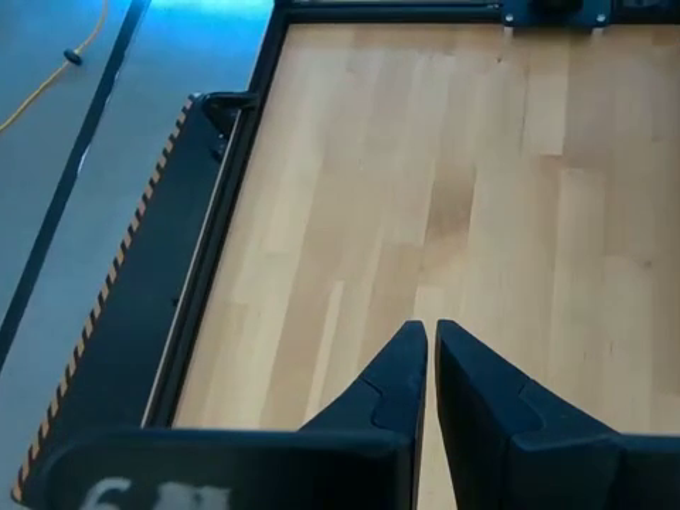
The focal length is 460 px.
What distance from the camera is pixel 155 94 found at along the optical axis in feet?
6.31

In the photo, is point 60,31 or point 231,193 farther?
point 60,31

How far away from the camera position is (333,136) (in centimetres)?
58.9

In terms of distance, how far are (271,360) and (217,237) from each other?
164 mm

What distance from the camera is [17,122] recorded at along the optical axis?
2.06 metres

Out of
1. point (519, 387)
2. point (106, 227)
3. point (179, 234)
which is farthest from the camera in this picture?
point (106, 227)

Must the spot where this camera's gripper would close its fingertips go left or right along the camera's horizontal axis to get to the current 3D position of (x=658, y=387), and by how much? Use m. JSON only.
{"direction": "right", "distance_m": 0.277}

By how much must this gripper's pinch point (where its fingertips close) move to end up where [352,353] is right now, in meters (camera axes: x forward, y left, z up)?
(0.380, 0.007, -0.085)

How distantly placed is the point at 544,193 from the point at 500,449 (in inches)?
19.20

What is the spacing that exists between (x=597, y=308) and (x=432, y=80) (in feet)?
1.12

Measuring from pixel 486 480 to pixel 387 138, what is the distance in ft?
1.75

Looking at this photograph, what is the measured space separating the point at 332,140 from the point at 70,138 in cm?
176.6

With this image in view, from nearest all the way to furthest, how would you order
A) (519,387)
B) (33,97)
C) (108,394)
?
(519,387) → (108,394) → (33,97)

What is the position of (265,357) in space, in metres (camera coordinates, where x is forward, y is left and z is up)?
(0.512, 0.080, -0.113)

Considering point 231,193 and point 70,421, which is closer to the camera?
point 231,193

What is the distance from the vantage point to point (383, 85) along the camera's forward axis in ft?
1.96

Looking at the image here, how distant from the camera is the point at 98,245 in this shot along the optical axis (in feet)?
5.65

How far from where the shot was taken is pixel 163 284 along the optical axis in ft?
5.11

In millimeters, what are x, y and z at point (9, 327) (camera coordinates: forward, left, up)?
(1695, 1146, -255)

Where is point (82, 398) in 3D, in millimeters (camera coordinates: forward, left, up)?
(1495, 797, -450)

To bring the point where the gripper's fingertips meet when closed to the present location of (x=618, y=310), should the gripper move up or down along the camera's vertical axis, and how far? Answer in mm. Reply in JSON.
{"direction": "down", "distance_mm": 36}

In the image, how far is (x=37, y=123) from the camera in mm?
2024

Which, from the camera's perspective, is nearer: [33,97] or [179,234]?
[179,234]

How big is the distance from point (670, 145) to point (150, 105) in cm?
188.0

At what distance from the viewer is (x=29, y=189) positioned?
190.8 cm

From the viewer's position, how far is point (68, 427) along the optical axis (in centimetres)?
147.3

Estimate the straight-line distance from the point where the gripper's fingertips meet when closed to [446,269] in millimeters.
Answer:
395
